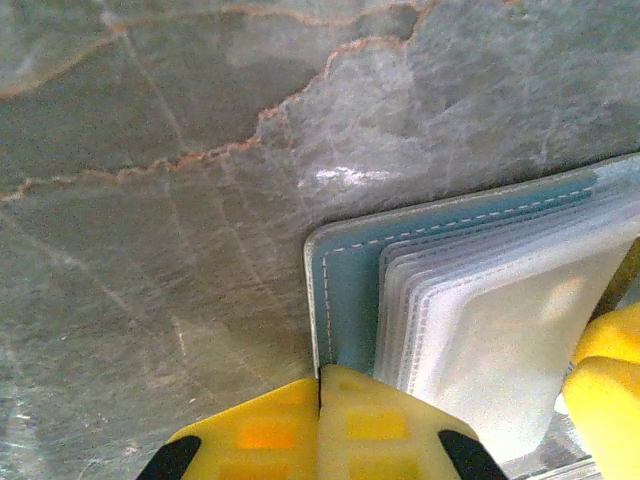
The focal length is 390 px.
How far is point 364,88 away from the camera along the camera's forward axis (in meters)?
0.06

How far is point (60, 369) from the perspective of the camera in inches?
2.75

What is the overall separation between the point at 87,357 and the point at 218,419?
26mm

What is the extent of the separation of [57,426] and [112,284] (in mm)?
40

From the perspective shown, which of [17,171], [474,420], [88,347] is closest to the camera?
[17,171]

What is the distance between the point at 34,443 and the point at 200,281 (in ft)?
0.17

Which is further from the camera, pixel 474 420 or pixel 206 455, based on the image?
pixel 474 420

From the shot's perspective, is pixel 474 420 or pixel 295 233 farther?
pixel 474 420

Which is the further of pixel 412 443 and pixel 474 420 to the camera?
pixel 474 420

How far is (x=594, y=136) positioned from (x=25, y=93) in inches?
3.62

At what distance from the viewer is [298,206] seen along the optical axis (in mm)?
64

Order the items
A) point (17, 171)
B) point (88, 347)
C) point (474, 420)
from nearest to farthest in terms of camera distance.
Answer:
point (17, 171) < point (88, 347) < point (474, 420)

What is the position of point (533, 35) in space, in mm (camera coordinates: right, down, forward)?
(33, -31, 58)

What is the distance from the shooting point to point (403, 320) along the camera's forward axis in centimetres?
7.0

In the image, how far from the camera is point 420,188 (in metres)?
0.07

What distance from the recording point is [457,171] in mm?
70

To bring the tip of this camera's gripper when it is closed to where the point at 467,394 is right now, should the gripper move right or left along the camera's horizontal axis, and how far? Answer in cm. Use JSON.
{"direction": "right", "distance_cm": 3.4}

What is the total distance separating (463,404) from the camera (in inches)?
3.64

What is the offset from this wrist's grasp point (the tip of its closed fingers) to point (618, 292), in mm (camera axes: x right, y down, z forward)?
(72, -22, 1)

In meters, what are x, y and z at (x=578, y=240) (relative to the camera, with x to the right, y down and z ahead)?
(0.048, 0.000, 0.071)

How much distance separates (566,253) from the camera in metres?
0.07

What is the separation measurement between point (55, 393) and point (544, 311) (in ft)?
0.32

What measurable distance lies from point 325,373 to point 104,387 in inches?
1.75

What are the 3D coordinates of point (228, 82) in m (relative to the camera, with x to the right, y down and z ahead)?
(-0.011, -0.020, 0.050)

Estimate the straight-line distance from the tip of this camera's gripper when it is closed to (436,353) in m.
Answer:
0.03

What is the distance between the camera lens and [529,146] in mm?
72
